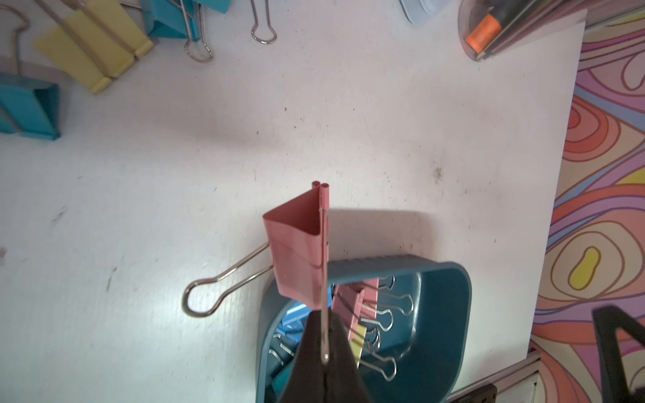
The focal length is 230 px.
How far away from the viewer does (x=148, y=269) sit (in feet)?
0.584

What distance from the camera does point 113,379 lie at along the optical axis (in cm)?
17.5

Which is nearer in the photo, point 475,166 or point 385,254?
point 385,254

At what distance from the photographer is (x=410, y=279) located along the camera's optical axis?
30.5 centimetres

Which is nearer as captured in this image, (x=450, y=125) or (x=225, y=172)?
(x=225, y=172)

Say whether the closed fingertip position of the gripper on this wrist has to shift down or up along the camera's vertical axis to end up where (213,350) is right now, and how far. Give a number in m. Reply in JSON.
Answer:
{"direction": "down", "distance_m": 0.080}

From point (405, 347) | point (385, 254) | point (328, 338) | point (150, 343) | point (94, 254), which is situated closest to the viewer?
point (328, 338)

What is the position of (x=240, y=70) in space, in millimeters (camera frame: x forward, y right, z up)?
(192, -71, 102)

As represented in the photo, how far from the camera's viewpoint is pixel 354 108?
0.244 meters

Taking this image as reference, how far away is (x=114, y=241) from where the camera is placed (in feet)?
0.548

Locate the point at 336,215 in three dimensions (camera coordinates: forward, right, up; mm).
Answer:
(248, 14, -18)

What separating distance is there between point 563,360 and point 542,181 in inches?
15.39

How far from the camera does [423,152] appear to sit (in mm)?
297

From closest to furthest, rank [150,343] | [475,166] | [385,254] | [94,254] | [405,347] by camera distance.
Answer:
[94,254] < [150,343] < [385,254] < [405,347] < [475,166]

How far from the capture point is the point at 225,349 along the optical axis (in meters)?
0.211

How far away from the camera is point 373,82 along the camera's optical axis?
0.252 metres

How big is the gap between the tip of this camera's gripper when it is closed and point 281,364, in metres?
0.175

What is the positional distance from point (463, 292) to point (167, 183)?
0.322 meters

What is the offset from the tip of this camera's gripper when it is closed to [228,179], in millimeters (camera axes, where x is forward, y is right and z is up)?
(101, -83, 66)

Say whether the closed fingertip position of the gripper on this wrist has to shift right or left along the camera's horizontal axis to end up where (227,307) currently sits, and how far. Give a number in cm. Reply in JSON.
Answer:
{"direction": "left", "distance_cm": 8.9}

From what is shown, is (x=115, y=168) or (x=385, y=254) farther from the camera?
(x=385, y=254)

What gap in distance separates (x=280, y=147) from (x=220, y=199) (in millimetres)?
69

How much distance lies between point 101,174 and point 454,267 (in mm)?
323

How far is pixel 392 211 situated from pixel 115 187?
0.268 meters

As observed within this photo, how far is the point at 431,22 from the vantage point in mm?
281

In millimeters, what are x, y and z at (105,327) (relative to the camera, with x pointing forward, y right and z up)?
(170, -165, -92)

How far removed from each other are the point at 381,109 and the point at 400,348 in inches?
11.60
